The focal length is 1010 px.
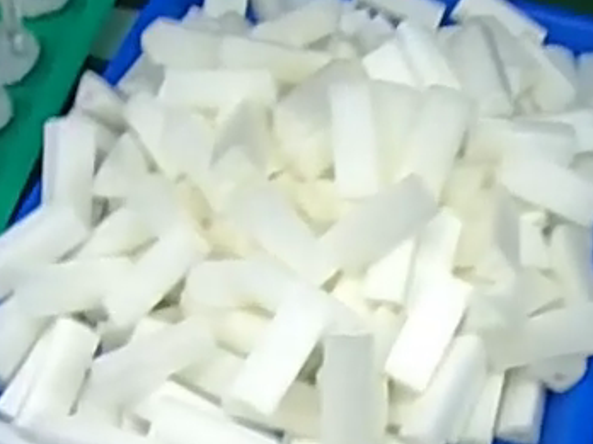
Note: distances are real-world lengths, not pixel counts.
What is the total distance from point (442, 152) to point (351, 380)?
0.343ft

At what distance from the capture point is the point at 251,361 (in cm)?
36.3

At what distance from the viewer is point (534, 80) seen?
1.585ft

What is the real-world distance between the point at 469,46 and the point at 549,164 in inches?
2.41

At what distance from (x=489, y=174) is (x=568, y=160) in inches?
1.44

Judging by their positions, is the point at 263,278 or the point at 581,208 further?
the point at 581,208

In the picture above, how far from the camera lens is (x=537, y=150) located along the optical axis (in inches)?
16.87

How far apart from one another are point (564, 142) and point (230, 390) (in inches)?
7.02

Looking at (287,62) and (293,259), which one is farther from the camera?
(287,62)

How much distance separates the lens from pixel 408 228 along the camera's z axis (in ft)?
1.271

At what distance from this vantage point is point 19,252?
15.67 inches

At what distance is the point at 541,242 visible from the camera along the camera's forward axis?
421 millimetres

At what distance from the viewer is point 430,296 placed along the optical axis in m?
0.389

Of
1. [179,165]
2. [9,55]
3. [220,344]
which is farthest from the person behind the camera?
[9,55]

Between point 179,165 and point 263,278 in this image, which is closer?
point 263,278

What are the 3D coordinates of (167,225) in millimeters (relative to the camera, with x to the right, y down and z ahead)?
(-50, 1, 390)

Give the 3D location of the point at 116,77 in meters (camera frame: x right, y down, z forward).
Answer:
(-0.081, -0.065, 0.462)

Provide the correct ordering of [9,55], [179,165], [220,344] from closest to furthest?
[220,344]
[179,165]
[9,55]

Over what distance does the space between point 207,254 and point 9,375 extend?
0.089 metres

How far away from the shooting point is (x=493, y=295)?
1.255ft

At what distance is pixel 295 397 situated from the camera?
0.375 meters

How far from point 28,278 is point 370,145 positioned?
0.144m

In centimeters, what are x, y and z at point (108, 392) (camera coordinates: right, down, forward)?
(-7.2, 6.5, 38.3)
